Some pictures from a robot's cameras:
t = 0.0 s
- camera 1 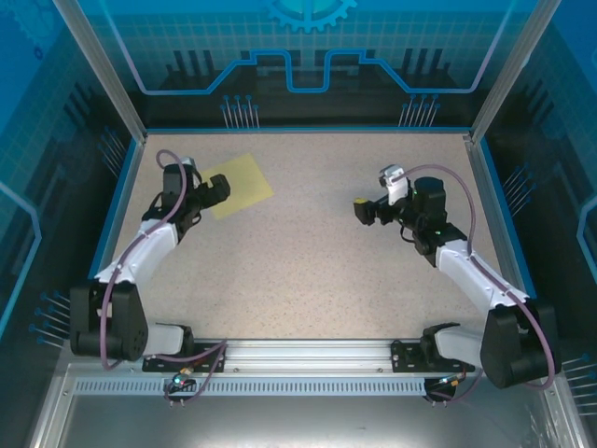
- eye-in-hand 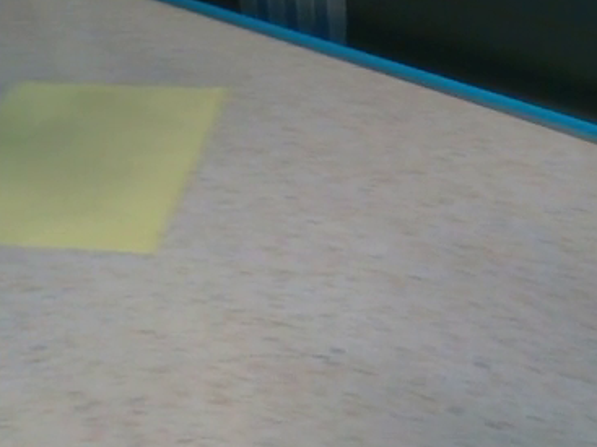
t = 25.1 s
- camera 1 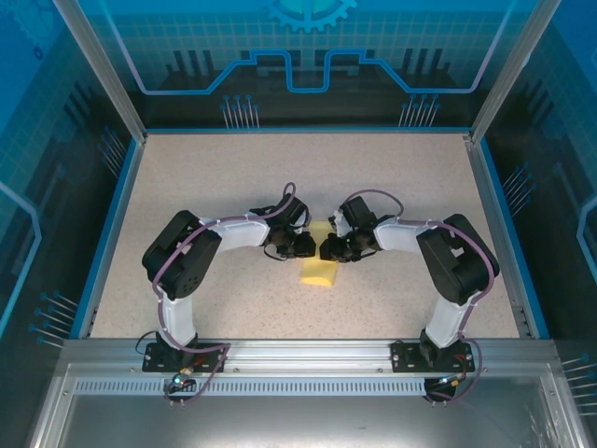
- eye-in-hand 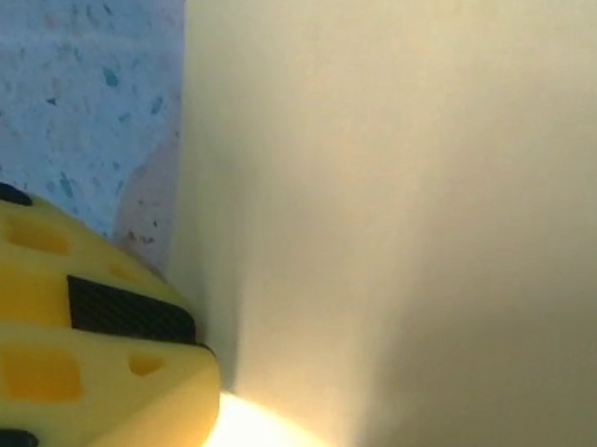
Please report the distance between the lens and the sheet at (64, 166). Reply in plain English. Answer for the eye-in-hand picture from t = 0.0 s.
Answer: About 0.498 meters from the camera.
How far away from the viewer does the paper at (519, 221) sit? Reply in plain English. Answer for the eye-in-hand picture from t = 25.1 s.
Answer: That's 0.068 meters.
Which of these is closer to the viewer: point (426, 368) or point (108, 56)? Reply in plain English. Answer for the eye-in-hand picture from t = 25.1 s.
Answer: It's point (426, 368).
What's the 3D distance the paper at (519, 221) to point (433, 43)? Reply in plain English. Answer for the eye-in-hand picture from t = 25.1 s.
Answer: roughly 0.022 meters
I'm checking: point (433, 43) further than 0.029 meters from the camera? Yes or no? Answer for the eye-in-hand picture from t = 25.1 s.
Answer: yes
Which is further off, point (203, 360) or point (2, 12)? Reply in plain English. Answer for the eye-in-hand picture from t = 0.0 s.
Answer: Point (2, 12) is deeper.
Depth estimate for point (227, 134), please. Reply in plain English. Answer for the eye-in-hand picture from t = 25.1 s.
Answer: I'd say 0.097 meters.
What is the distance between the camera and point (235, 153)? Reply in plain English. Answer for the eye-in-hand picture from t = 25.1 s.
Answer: Estimated at 0.096 meters.
